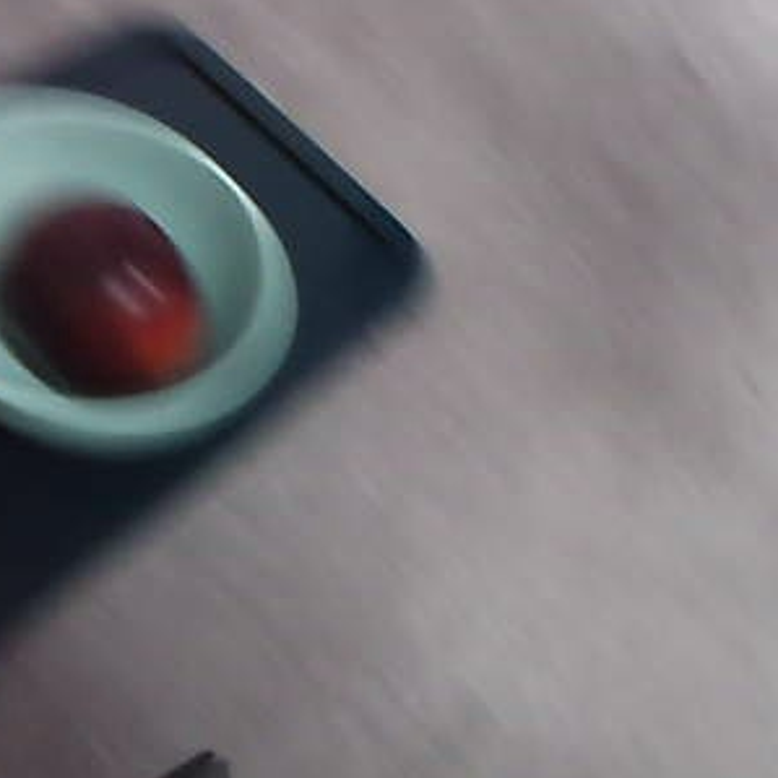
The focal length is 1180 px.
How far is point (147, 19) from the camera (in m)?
0.514
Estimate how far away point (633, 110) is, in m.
0.620
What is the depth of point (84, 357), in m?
0.386
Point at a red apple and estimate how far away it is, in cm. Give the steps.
Location: (100, 297)
Edges: (55, 209), (145, 388)
Apparent size = sqrt((145 - 55)**2 + (388 - 209)**2) = 200 px
Real size ~ 6.4 cm
Distance from the camera = focal length * real size / apparent size = 1180 * 6.4 / 200 = 37.8 cm
